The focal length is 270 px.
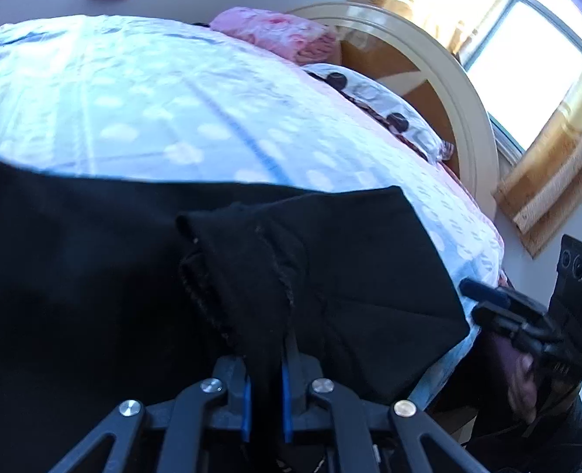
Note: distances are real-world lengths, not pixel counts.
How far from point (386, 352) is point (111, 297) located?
161mm

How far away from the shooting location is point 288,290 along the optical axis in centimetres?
12.7

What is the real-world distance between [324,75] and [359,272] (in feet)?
3.012

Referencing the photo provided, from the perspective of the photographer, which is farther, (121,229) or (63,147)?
(63,147)

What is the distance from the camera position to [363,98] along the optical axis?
0.834m

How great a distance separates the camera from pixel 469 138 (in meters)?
0.902

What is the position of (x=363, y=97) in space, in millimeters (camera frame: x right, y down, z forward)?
(263, -496, 833)

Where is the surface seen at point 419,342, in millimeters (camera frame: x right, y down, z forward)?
(99, 77, 174)

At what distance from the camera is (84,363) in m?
0.071

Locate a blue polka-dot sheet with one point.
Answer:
[136,113]

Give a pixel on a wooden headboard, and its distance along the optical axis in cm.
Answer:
(428, 69), 93.3 cm

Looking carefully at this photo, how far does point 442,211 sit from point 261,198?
32.3 centimetres

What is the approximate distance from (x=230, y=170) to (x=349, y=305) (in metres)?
0.132

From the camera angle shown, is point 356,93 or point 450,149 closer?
point 356,93

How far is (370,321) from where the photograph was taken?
16.5 cm

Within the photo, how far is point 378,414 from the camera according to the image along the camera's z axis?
6.2 cm

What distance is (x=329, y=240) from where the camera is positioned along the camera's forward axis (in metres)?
0.181

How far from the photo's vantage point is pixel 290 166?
25.3cm
